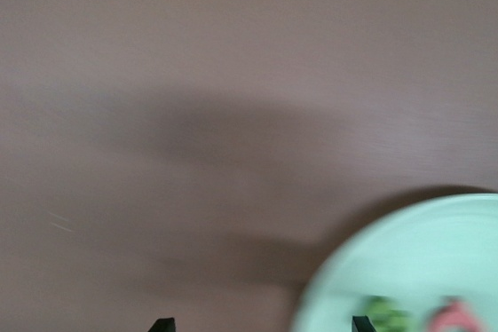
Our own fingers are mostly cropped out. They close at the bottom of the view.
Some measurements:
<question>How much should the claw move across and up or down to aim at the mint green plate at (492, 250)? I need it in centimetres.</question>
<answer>right by 13.2 cm; up by 2.6 cm</answer>
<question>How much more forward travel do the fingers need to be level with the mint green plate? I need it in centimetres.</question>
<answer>3.8 cm</answer>
